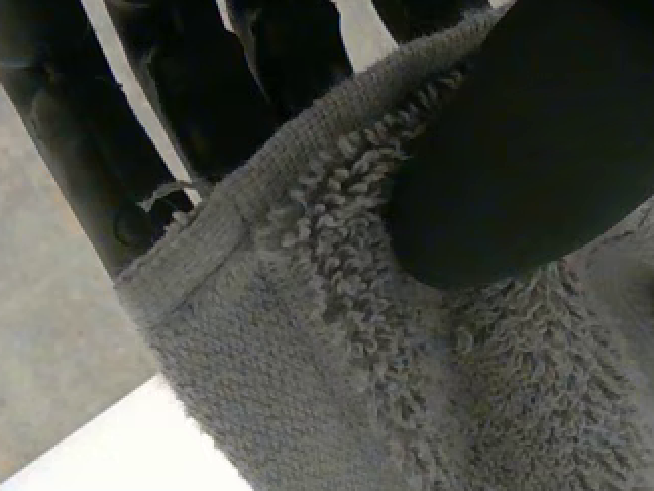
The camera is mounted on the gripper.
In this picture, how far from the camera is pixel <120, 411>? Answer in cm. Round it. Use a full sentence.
Pixel <120, 411> appears at a camera distance of 67 cm.

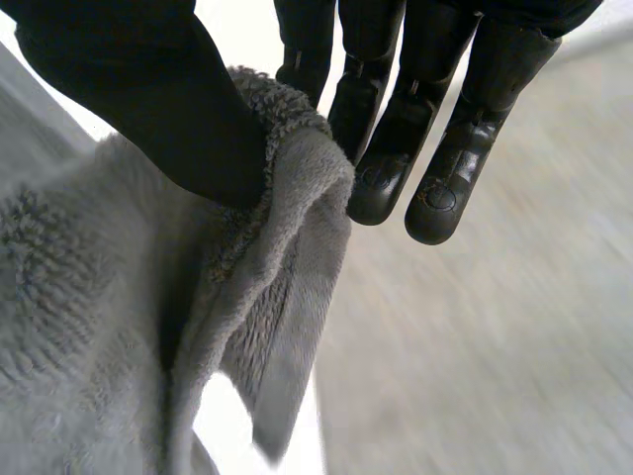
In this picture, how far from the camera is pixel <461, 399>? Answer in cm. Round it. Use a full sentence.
Pixel <461, 399> appears at a camera distance of 55 cm.

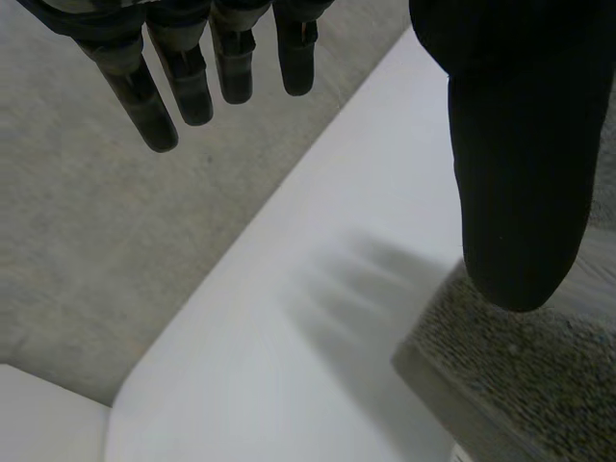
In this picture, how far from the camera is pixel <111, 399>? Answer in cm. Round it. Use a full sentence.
Pixel <111, 399> appears at a camera distance of 53 cm.

